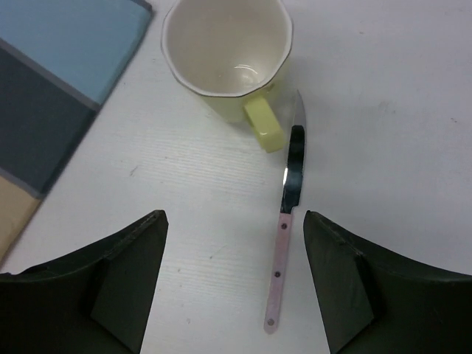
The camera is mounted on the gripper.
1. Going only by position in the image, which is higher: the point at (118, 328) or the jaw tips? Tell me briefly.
In the image, the jaw tips appear higher than the point at (118, 328).
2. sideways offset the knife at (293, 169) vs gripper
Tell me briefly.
Roughly 5.7 cm right.
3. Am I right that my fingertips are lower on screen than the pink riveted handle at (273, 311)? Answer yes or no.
No.
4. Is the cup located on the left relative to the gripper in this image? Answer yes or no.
No.
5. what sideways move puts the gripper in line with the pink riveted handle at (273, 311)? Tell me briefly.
Roughly 3.8 cm right for the pink riveted handle.
